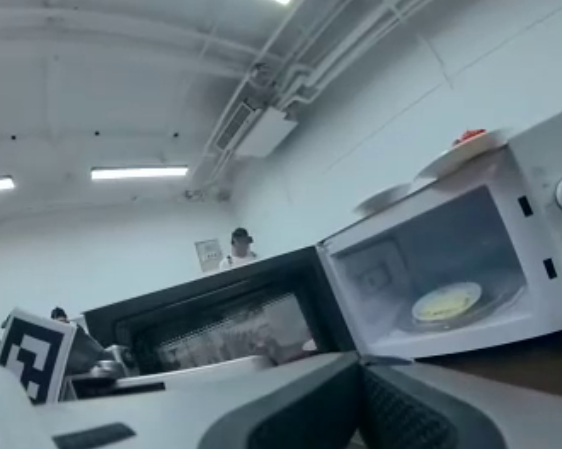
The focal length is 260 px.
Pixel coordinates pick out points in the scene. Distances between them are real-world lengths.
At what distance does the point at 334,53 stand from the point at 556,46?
191.3cm

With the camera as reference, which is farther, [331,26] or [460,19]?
[331,26]

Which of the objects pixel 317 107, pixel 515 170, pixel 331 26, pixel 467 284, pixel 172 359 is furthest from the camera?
pixel 317 107

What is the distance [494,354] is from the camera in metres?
0.237

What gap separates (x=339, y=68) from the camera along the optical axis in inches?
90.17

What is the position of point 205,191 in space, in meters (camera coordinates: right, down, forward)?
(-1.404, -0.602, 4.871)

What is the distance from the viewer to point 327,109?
2.933 metres

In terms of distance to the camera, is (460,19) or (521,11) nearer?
(521,11)

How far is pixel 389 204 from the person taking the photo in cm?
33.2

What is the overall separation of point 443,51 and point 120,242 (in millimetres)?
4950

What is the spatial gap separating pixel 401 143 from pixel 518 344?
93.72 inches

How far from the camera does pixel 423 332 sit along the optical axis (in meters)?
0.339

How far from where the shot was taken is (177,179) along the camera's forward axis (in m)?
4.235

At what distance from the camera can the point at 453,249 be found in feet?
1.606

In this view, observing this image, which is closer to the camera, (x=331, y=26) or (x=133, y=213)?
(x=331, y=26)

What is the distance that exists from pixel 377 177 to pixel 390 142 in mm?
398

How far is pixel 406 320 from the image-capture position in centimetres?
44.0

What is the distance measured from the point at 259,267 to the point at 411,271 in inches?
15.86

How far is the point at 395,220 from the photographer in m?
0.328

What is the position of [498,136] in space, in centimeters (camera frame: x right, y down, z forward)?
(22.0, -9.6, 19.8)

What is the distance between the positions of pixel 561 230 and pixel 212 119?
3957 mm

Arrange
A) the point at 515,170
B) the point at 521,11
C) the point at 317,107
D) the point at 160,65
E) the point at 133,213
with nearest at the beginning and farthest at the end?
the point at 515,170
the point at 521,11
the point at 160,65
the point at 317,107
the point at 133,213

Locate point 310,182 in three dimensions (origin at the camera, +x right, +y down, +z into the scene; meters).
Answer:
(0.374, -0.546, 3.341)
